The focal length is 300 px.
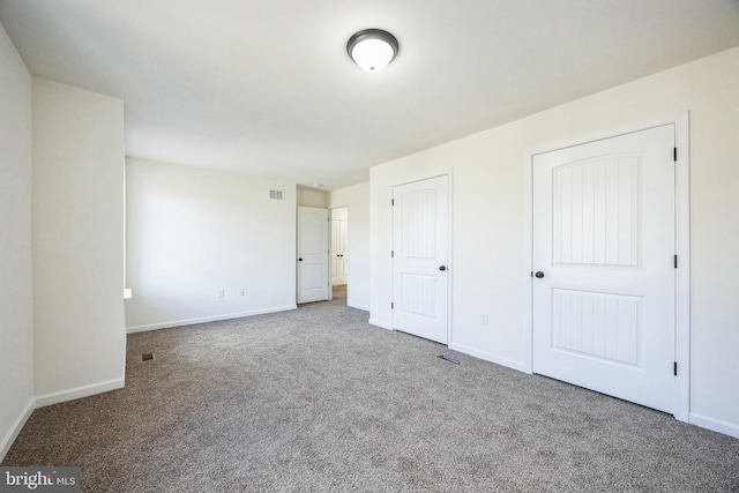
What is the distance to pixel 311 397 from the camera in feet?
7.95

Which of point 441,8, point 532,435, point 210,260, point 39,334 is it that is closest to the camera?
point 441,8

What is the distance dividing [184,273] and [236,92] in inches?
128

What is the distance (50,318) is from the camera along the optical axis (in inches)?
90.7

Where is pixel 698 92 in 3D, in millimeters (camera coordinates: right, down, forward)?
(2203, -1030, 2018)

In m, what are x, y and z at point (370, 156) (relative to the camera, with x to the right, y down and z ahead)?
(0.01, -1.24, 4.14)

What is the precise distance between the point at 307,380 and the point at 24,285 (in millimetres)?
2148

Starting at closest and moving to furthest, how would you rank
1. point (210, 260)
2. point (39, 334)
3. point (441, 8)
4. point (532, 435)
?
point (441, 8) < point (532, 435) < point (39, 334) < point (210, 260)

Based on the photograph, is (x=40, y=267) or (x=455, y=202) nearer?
(x=40, y=267)

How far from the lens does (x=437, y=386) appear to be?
8.63 ft

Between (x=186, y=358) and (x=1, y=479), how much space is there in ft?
5.86

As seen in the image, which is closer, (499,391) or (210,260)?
(499,391)

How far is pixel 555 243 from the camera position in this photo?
2.71m

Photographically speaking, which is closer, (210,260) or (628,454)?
(628,454)

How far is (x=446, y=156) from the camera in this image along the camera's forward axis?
363cm

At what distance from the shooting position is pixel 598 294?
2471mm

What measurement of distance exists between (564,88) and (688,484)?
2.59 metres

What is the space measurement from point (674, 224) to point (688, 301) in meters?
0.54

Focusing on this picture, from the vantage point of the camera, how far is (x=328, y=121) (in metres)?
3.00

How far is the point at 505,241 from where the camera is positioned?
3.06m

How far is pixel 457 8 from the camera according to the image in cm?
157

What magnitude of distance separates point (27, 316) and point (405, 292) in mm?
3559

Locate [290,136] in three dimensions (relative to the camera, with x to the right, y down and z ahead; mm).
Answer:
(-894, -1240, 3400)
